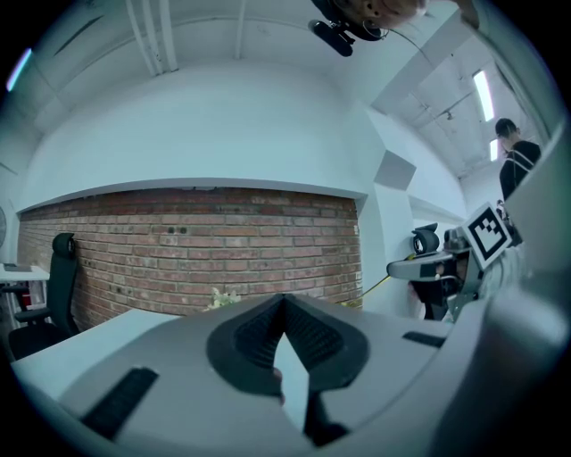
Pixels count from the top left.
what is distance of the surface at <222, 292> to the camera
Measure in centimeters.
58.8 centimeters

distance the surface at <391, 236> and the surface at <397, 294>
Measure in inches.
14.0 inches

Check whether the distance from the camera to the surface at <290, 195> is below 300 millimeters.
no

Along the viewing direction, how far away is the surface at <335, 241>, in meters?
0.797 meters

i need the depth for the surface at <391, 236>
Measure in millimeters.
679 millimeters

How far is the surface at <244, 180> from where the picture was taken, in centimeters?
60.1 centimeters

